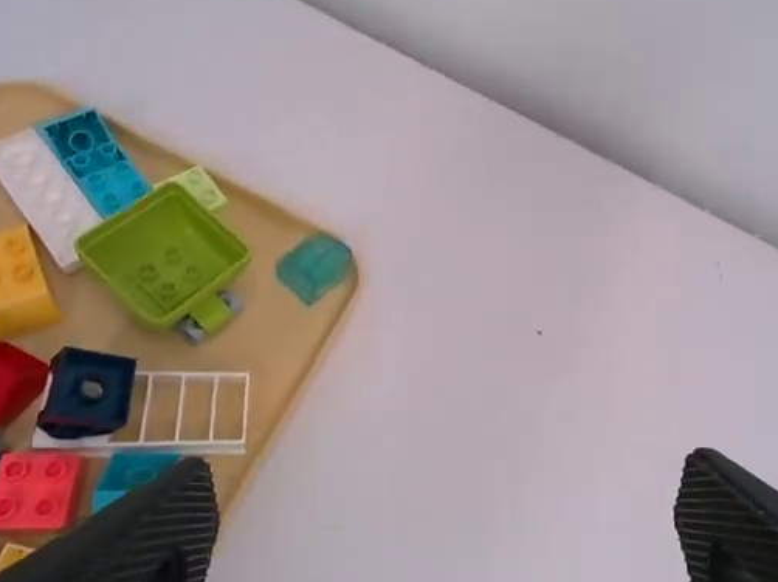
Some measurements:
Query: What's the vertical misalignment between the gripper heading and the red block at x=34, y=491, seen in the wrist cam, in centimeters?
Result: Down 13.7 centimetres
Query: Is the gripper going to be short of the dark blue block at x=86, y=392 even after moving 30 centimetres in the direction it points?
Result: No
Query: Relative to where the hand is now, is the green tub-shaped block at x=163, y=257 left or right?
Result: Left
